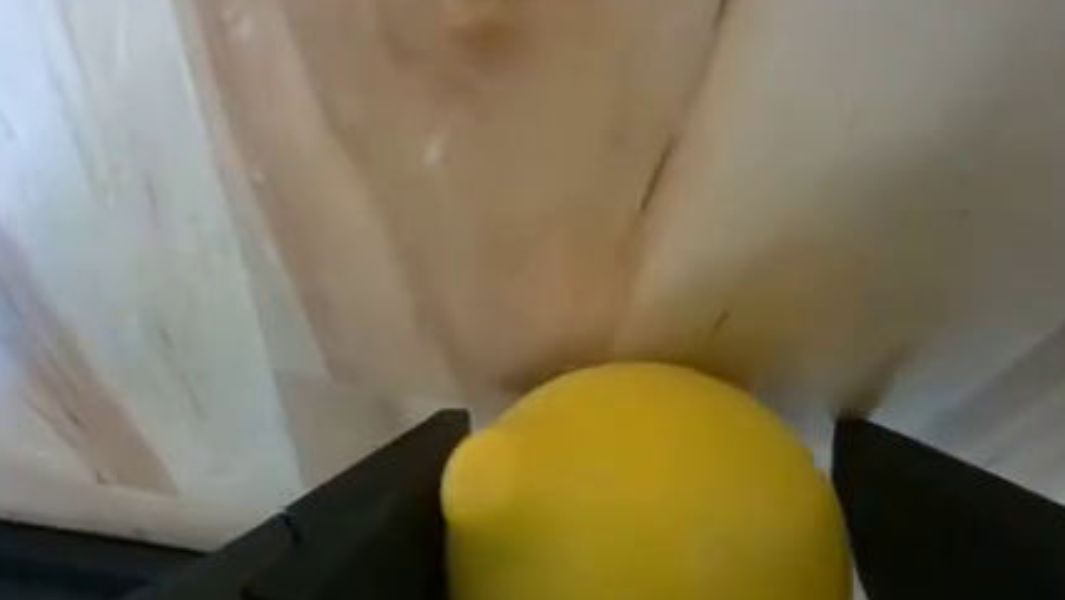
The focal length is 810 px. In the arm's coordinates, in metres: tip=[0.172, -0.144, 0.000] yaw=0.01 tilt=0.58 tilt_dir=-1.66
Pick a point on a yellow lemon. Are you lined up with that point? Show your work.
Yellow lemon: at (645, 553)
Where the gripper would land: (656, 437)
Offset right in the image ~ -0.003 m
Offset up in the image ~ 0.023 m, after correcting for the viewing angle (in raw pixels, the point is below the landing spot)
Image right, in the arm's axes = (cos(yaw), sin(yaw)) = (cos(0.01), sin(0.01)) = (1.000, 0.010)
Image up, in the arm's axes = (-sin(yaw), cos(yaw)) = (-0.010, 1.000)
Move = offset right * image right + offset up * image up = -0.003 * (1.000, 0.010) + 0.023 * (-0.010, 1.000) = (-0.003, 0.023) m
Goal = tip + move = (0.172, -0.144) + (-0.003, 0.023) = (0.169, -0.121) m
Length of the move = sqrt((-0.003)**2 + 0.023**2) = 0.023 m
Lined up (within 0.02 m)? 0.023 >= 0.02, so no
